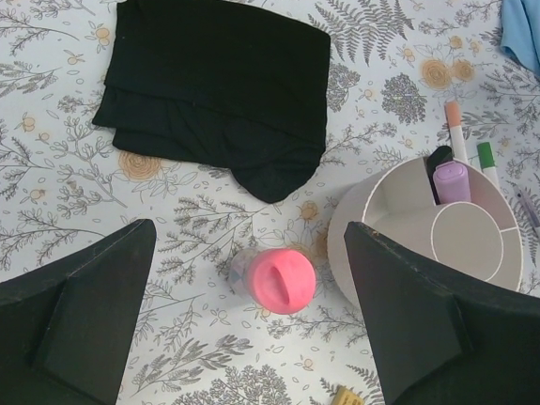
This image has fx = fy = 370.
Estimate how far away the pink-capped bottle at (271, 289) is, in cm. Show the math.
Physical size ≈ 3.8 cm
Edge pixels: (271, 249), (271, 311)
Size in the image = 311 - 249 = 62 px
Distance from the camera = focal length * physical size / size in the image = 370 * 3.8 / 62 = 22.7 cm
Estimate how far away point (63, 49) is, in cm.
36.1
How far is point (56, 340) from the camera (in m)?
0.078
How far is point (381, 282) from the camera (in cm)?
11.2
